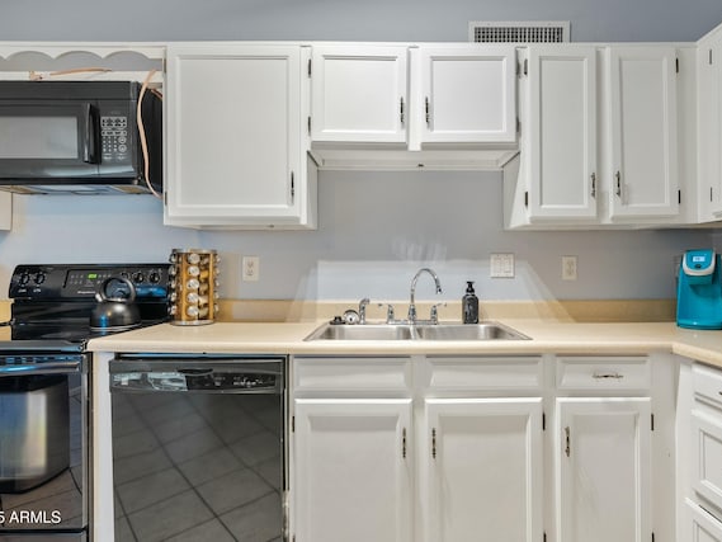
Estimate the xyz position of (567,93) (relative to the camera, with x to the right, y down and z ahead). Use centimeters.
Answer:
(84, -72, 160)

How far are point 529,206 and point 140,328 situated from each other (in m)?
1.69

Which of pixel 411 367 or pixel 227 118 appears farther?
pixel 227 118

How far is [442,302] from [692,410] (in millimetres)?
1001

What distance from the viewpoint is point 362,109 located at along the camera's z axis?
162cm

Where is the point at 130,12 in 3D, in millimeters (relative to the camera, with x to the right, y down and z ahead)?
(-1169, -1314, 2079)

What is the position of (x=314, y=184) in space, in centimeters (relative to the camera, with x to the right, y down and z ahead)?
(-22, -40, 188)

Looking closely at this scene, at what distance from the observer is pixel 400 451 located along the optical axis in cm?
136

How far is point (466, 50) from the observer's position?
1.60 meters

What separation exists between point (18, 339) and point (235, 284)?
2.70ft

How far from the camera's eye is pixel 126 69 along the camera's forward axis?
6.75ft

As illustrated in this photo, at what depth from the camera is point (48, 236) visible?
2062 millimetres

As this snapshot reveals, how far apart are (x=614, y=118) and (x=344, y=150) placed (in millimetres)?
1114

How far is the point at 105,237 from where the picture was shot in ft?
6.74

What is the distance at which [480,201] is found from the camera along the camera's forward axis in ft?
6.38

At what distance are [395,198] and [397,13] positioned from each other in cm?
93

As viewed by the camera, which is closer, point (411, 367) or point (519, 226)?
point (411, 367)

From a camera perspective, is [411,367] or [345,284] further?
[345,284]

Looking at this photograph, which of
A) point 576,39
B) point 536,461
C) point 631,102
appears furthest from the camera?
point 576,39

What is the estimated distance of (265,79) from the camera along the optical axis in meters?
1.65

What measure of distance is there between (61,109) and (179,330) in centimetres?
99

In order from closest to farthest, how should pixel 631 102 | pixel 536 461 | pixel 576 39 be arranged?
pixel 536 461 → pixel 631 102 → pixel 576 39

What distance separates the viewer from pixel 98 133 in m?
1.64
